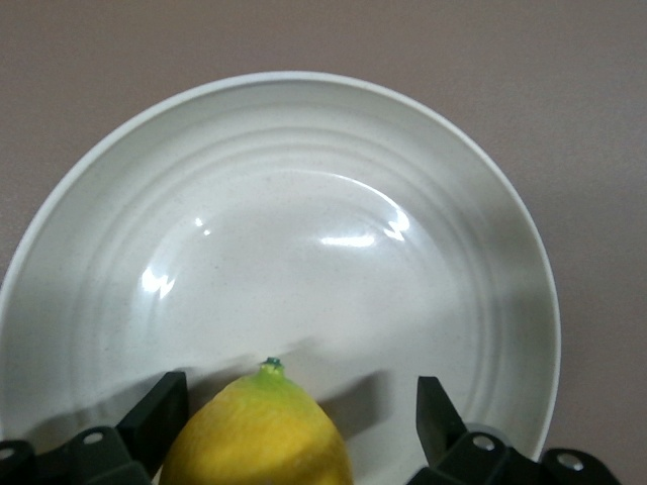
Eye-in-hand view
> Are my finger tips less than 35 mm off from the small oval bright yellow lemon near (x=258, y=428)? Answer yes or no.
no
